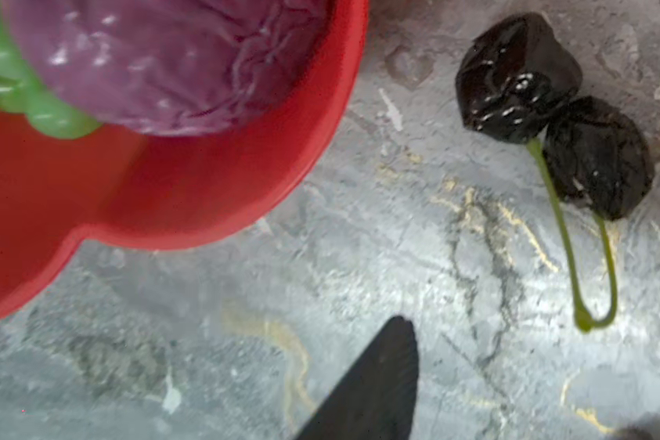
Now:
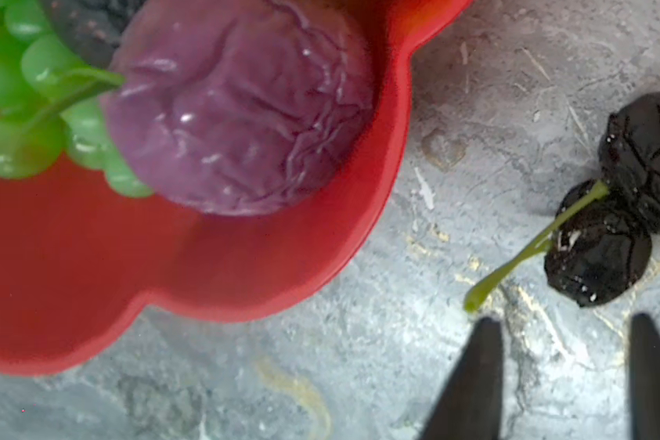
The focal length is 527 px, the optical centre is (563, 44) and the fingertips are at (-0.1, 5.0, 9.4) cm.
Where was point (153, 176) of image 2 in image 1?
[72, 88]
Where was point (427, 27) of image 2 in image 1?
out of view
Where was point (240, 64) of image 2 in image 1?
out of view
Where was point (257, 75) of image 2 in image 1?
out of view
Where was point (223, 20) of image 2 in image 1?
out of view
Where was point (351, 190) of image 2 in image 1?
[308, 102]
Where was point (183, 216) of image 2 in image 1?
[120, 146]
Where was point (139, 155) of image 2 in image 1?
[53, 63]
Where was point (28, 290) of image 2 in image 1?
out of view
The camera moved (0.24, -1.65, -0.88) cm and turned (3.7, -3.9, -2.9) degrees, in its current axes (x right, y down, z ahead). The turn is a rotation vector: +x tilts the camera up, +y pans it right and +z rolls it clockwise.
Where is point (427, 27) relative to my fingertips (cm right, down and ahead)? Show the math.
Match in image 1: out of view, so can't triangulate
Estimated depth: about 11.2 cm
Right of the camera = (x - centre x) * depth / focal length = (427 - 563) * 11.2 / 527 = -2.9 cm
Down from the camera = (y - centre y) * depth / focal length = (27 - 44) * 11.2 / 527 = -0.4 cm
From the fingertips = (right, down, depth) - fingertips = (-2.9, -0.4, 11.2) - (-0.1, 5.0, 9.4) = (-2.8, -5.4, 1.8) cm
Between the fingers? no
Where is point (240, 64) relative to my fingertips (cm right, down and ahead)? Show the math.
Match in image 1: out of view, so can't triangulate
Estimated depth: about 11.2 cm
Right of the camera = (x - centre x) * depth / focal length = (240 - 563) * 11.2 / 527 = -6.9 cm
Down from the camera = (y - centre y) * depth / focal length = (64 - 44) * 11.2 / 527 = 0.4 cm
From the fingertips = (right, down, depth) - fingertips = (-6.9, 0.4, 11.2) - (-0.1, 5.0, 9.4) = (-6.8, -4.6, 1.8) cm
Between the fingers? no
